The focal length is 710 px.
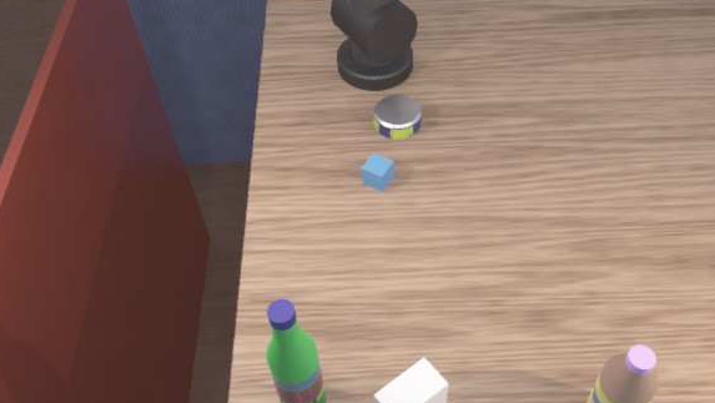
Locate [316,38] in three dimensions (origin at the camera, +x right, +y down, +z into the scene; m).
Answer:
(-0.082, -0.327, 1.445)

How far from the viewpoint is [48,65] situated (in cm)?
118.3

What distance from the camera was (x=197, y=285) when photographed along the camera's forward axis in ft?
6.663

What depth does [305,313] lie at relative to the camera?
1.034 m

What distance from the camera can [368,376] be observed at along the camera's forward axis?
96.6 centimetres

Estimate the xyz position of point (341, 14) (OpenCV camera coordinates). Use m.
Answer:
(-0.028, -0.332, 1.280)

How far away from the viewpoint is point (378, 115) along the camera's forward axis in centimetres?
124.3

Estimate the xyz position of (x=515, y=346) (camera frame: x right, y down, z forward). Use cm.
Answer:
(22.1, 20.2, 98.3)

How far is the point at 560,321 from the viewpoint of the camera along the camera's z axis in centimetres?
100.5

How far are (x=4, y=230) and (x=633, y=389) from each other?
2.765 feet

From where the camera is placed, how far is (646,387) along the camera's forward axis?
79.1 cm

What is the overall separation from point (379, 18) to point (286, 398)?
661 millimetres

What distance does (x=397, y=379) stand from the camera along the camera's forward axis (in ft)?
2.804

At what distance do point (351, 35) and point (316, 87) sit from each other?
12.6cm

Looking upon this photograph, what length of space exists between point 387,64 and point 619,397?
2.473 ft

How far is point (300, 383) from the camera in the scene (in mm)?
843
